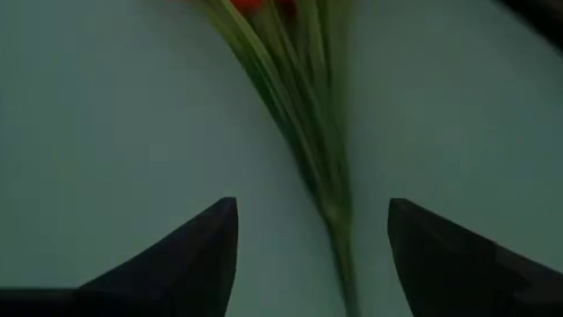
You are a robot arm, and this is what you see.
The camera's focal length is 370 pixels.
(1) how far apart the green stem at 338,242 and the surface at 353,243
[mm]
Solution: 8 millimeters.
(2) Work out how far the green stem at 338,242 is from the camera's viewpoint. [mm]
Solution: 169 millimeters.
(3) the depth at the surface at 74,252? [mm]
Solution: 203 millimeters.
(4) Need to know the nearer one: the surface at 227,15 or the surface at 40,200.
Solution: The surface at 227,15.
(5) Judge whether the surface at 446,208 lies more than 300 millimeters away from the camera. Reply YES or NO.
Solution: NO.
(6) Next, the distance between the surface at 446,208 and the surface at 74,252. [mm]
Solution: 191 millimeters.
